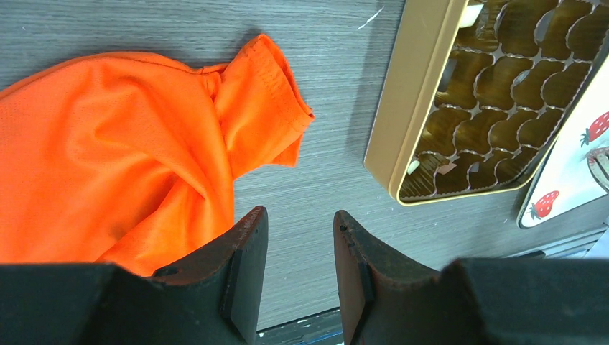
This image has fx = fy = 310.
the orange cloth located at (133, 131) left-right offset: 10.3 cm to the left
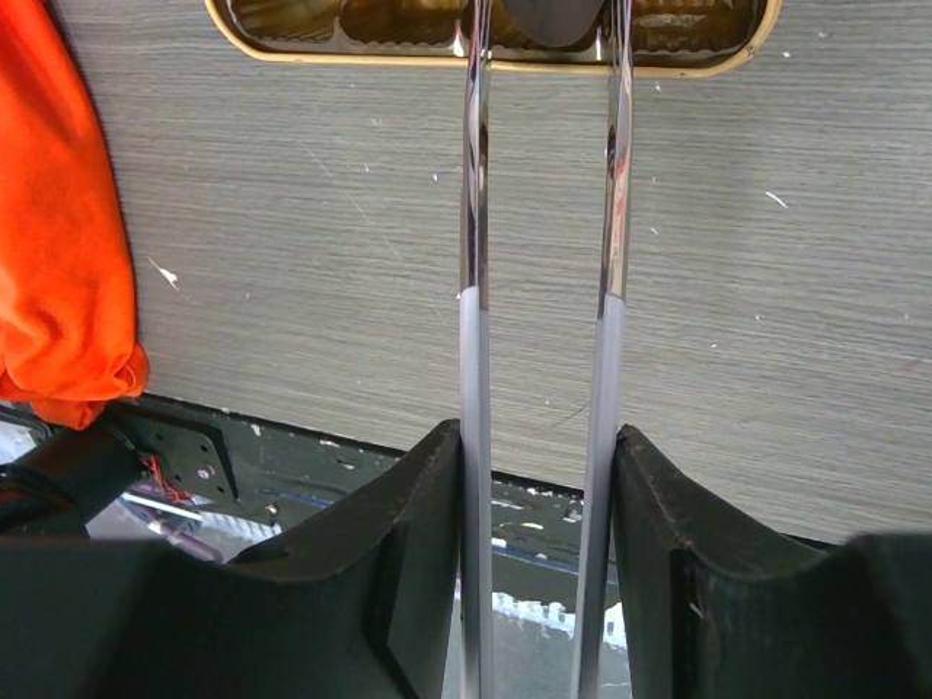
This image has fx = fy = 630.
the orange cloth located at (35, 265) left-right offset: 26.4 cm to the left
